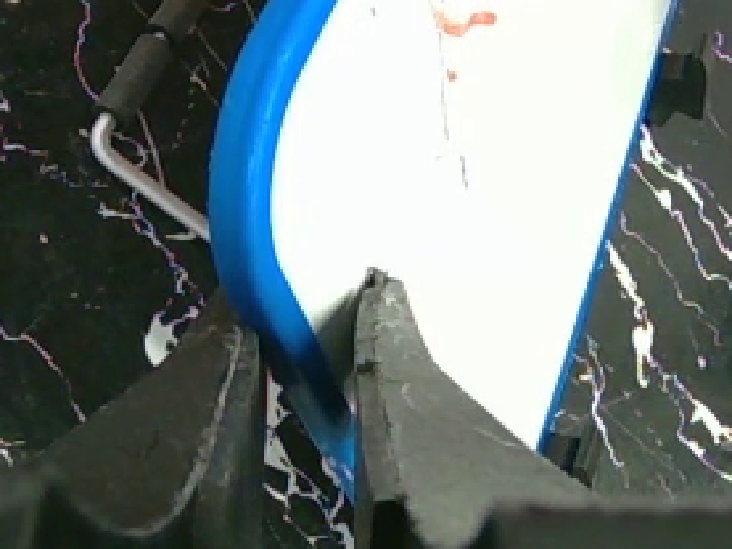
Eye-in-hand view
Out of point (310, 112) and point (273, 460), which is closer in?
Looks like point (310, 112).

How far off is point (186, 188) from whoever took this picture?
27.1 cm, roughly.

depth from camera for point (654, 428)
Depth: 35.5 cm.

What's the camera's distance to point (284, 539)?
Approximately 26.8 cm.

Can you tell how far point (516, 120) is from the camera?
Around 20.4 cm.

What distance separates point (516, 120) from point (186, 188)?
Roughly 10.3 cm.

